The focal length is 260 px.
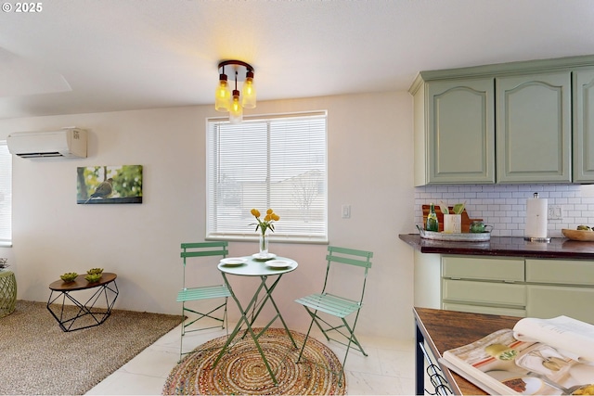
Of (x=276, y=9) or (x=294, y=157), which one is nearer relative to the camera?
(x=276, y=9)

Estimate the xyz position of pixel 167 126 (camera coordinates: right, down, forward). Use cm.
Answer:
(-139, -77, 279)

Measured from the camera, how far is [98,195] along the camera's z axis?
291 cm

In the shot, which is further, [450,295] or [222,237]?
[222,237]

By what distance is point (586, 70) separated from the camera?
1.80 meters

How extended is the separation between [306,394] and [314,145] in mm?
1984

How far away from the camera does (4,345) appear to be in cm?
216

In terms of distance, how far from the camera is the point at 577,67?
5.93 feet

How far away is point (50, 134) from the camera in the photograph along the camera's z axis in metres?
2.84

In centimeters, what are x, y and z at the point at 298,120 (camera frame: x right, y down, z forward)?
(1, -77, 258)

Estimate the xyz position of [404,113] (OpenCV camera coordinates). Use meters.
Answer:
(0.97, -0.76, 2.34)

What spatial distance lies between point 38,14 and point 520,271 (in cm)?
321

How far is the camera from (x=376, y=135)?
7.81ft

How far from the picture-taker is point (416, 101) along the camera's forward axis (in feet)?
7.41

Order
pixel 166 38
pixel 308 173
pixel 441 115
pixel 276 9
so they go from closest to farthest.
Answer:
pixel 276 9 → pixel 166 38 → pixel 441 115 → pixel 308 173

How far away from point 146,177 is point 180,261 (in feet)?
3.22

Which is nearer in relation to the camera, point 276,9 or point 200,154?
point 276,9

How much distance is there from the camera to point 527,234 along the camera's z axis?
2.01 meters

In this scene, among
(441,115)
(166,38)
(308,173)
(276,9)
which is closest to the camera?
(276,9)

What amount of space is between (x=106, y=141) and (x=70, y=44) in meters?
1.46

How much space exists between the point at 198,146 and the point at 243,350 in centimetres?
197

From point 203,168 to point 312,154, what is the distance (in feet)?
3.74

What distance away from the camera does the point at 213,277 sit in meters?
2.67
